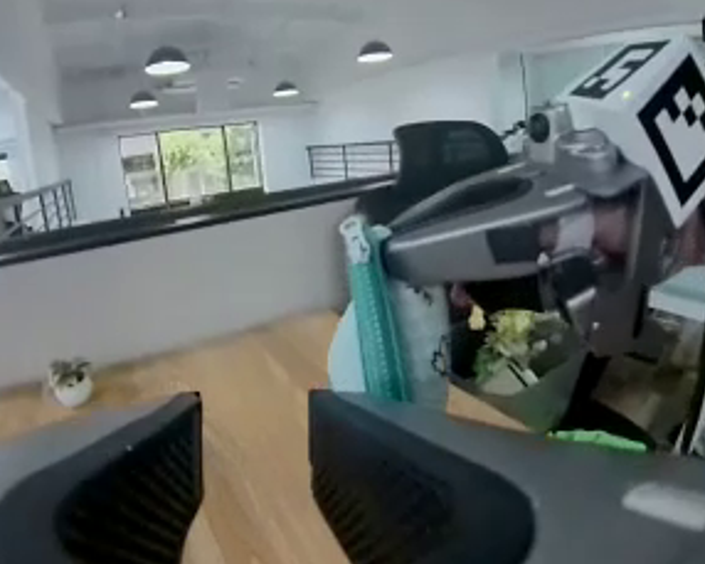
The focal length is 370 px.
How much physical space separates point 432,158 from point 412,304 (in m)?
0.75

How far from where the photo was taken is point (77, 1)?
3101 millimetres

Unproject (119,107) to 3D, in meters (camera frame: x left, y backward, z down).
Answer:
(4.028, -5.214, -3.053)

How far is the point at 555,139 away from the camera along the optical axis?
191mm

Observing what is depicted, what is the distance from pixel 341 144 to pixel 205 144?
2.41 meters

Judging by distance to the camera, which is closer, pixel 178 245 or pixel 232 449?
pixel 232 449

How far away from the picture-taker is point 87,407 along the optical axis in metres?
0.53

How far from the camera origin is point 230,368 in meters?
0.67

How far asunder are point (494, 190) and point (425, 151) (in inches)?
26.73

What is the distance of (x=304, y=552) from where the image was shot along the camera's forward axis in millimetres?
352

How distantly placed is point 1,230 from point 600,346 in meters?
3.23

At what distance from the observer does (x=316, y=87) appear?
20.142 feet

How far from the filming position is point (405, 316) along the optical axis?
0.20m

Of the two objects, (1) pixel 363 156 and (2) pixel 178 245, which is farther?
(1) pixel 363 156

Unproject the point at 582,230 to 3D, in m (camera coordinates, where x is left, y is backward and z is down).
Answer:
(-0.108, -0.168, -0.021)

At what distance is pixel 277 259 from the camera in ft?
2.70

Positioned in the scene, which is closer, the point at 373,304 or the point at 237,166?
the point at 373,304

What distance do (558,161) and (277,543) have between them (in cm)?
42.0

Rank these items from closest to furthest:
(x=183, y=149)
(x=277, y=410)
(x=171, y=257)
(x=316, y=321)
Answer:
(x=277, y=410) < (x=171, y=257) < (x=316, y=321) < (x=183, y=149)

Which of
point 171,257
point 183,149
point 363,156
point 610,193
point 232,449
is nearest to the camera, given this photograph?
point 610,193

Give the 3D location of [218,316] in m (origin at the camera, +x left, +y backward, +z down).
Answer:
(0.285, -0.769, 0.080)

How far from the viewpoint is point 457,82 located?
18.938 feet

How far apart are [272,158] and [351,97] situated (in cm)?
182.7
